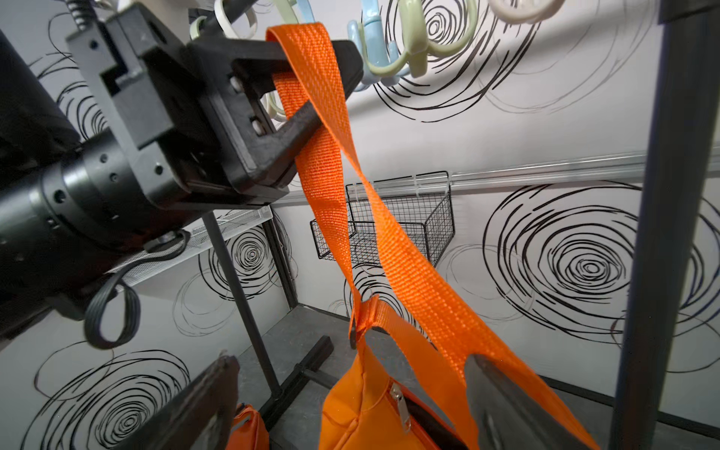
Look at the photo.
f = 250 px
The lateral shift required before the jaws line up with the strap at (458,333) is 39 millimetres right.
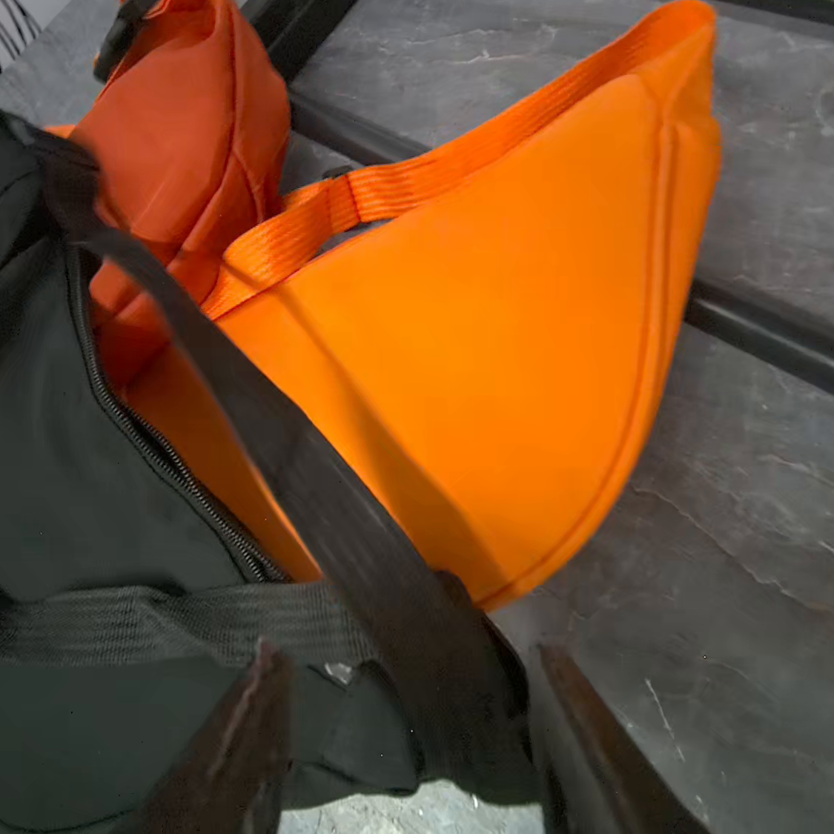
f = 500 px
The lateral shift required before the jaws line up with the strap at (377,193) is 19 millimetres left.
